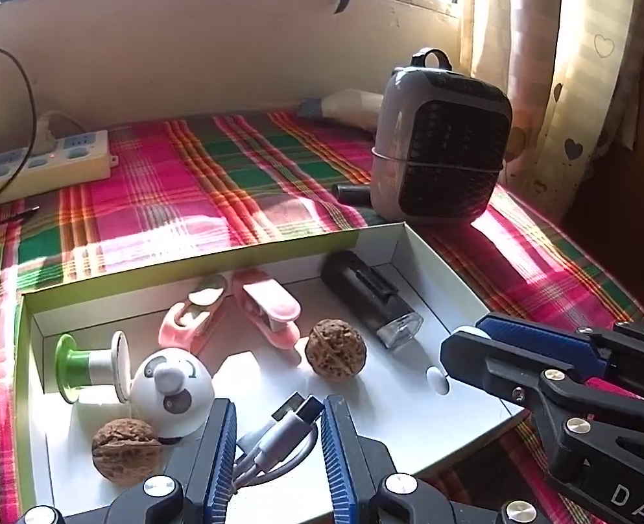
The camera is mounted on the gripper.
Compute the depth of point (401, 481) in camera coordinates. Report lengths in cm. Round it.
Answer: About 8 centimeters
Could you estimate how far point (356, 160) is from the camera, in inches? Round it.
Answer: About 17 inches
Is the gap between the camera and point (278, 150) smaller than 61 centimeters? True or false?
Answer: True
